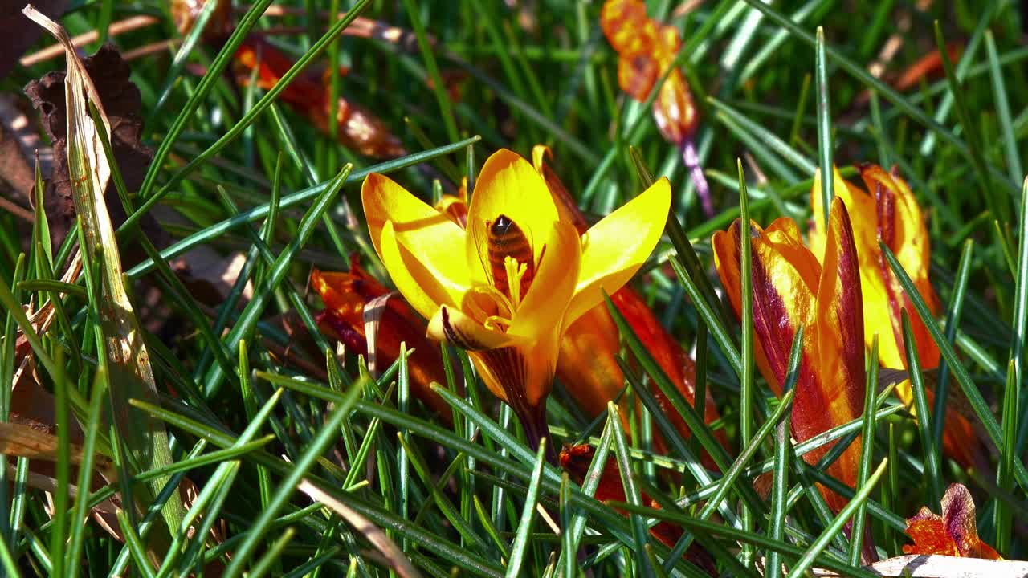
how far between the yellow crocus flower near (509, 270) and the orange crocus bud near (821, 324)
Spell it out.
five centimetres
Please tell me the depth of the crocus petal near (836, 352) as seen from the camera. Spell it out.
twenty-two centimetres
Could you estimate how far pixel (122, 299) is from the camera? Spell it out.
twenty-three centimetres
